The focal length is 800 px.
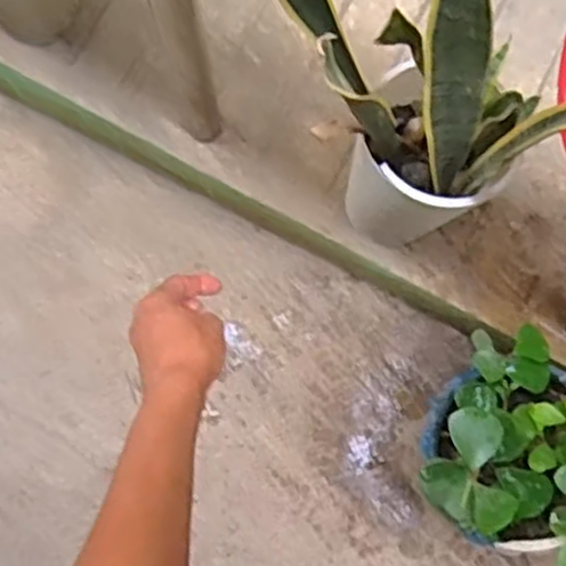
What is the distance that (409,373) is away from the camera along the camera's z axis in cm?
123.2

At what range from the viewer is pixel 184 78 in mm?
922

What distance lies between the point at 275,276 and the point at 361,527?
0.39 metres

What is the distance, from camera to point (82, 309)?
1.25m

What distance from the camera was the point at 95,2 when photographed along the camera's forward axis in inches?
44.92

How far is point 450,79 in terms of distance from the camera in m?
0.69

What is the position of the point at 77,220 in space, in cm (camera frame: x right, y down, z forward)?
(-33.0, -10.0, 126.1)

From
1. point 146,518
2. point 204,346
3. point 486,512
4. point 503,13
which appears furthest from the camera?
point 503,13

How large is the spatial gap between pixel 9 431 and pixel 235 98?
1.994 ft

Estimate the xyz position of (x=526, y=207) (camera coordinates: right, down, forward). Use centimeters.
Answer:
(34.7, -11.0, 115.6)

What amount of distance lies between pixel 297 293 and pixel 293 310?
0.03m

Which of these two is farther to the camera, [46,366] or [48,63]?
[46,366]

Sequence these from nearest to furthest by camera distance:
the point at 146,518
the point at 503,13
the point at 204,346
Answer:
the point at 146,518 < the point at 204,346 < the point at 503,13

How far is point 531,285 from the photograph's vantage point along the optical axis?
3.701ft

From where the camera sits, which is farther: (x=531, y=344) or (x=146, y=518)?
(x=531, y=344)

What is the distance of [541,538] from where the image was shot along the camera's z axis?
1021 millimetres

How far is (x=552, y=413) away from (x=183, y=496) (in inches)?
24.83

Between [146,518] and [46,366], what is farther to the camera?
[46,366]

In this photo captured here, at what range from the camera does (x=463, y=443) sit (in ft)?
2.88

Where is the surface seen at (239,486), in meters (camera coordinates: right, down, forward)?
(-0.066, 0.296, 1.183)

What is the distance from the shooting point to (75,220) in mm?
1262

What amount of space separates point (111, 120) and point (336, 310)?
1.462 feet

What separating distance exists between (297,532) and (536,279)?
498 mm
